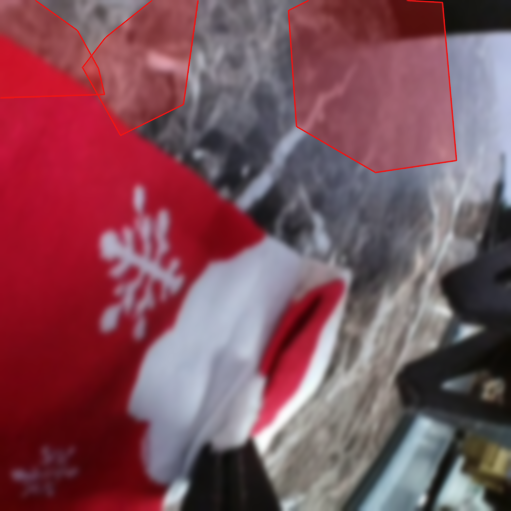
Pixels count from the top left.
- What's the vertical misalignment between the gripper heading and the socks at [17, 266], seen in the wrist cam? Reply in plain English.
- Around 63 mm up, I think.
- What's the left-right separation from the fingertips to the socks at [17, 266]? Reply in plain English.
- Roughly 32 mm to the left for the socks at [17, 266].
